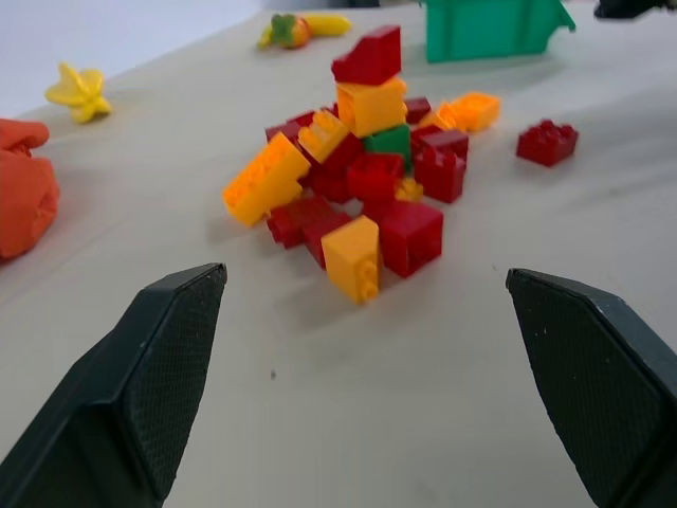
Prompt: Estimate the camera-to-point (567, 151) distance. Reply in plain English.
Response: The depth is 0.302 metres.

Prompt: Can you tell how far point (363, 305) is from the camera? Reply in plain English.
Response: Looks like 0.229 metres.

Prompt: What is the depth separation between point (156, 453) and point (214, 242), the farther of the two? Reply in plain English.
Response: Estimated 0.231 metres.

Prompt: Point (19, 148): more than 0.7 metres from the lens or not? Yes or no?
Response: no

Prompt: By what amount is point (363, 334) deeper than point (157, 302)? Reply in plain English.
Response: It's 0.143 metres deeper.

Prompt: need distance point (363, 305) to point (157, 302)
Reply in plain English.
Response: Close to 0.165 metres.

